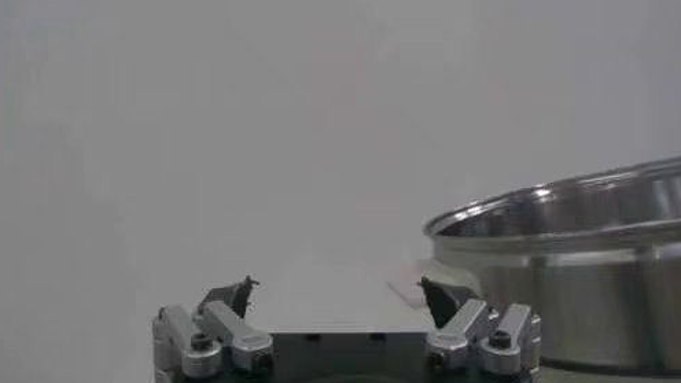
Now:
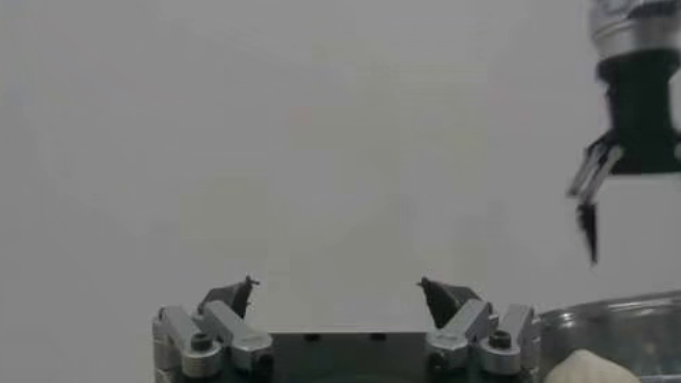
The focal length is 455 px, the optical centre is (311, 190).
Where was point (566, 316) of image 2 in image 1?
[539, 192]
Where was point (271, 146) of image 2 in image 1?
[250, 33]
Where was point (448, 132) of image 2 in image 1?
[430, 21]
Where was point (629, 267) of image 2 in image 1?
[600, 160]
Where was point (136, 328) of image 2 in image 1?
[120, 219]
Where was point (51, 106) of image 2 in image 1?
out of view
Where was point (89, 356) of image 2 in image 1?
[75, 247]
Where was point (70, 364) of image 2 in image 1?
[56, 255]
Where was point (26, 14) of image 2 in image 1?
out of view
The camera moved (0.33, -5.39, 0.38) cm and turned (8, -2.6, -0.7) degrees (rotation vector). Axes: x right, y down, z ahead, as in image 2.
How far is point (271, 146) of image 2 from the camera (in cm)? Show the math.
In image 1: (250, 33)
Lens distortion: small
With the camera's turn undone = (250, 33) rotated by (-8, 2.6, 0.7) degrees = (274, 101)
Parallax in y = 101 - 146 = -45 px
Pixels from centre = 101 - 190 = -89 px
Depth = (focal length · move down - pixels from centre · move ahead) / parallax = (455 · (-5.39) - (-89) · 0.38) / (-45) = (-2452.45 - (-33.82)) / (-45) = -2418.63 / (-45) = 53.7 cm
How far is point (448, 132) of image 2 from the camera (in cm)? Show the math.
In image 1: (430, 21)
Lens distortion: small
With the camera's turn undone = (430, 21) rotated by (-8, 2.6, 0.7) degrees = (449, 90)
Parallax in y = 90 - 132 = -42 px
Pixels from centre = 90 - 190 = -100 px
Depth = (focal length · move down - pixels from centre · move ahead) / parallax = (455 · (-5.39) - (-100) · 0.38) / (-42) = (-2452.45 - (-38)) / (-42) = -2414.45 / (-42) = 57.5 cm
